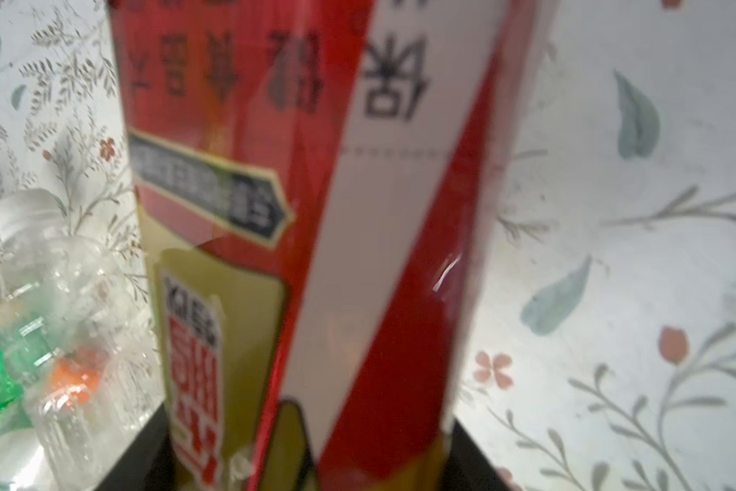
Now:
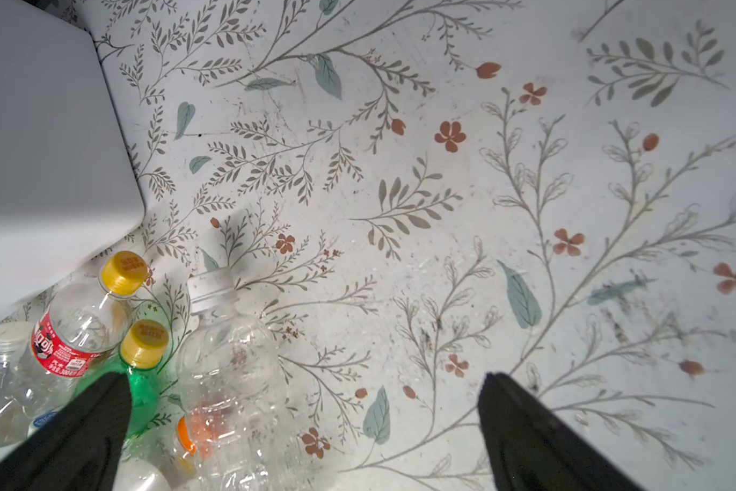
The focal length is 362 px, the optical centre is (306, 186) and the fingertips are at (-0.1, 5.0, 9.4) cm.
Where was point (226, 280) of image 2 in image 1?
[34, 201]
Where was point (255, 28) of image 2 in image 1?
out of view
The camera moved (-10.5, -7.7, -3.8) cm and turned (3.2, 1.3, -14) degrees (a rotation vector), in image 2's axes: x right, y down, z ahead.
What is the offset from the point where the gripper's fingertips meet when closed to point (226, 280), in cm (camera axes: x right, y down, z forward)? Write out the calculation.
In image 1: (34, 201)
Lens distortion: small
Corrected for the turn = (34, 201) rotated by (-3.2, -1.3, 14) degrees = (23, 153)
Parallax in x = 23 - 226 = -203 px
Pixels from centre = 23 - 306 = -283 px
Depth = (focal length * move right - pixels from centre * move ahead) / parallax = (362 * (-10.5) - (-283) * (-3.8)) / (-203) = (-3801 - 1075.4) / (-203) = -4876.4 / (-203) = 24.0 cm
Right of the camera ≈ -5.3 cm
Down from the camera ≈ 5.8 cm
Offset = (right, down, depth) - fingertips = (-5.3, 5.8, 24.0) - (-0.1, 5.0, 9.4) = (-5.2, 0.8, 14.6) cm
Between the fingers? no
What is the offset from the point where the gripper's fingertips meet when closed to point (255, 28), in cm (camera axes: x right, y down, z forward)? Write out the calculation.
In image 1: out of view, so can't triangulate
Depth ≈ 27.5 cm
Right of the camera ≈ -3.9 cm
Down from the camera ≈ -11.2 cm
Offset = (right, down, depth) - fingertips = (-3.9, -11.2, 27.5) - (-0.1, 5.0, 9.4) = (-3.8, -16.2, 18.1) cm
Between the fingers? no
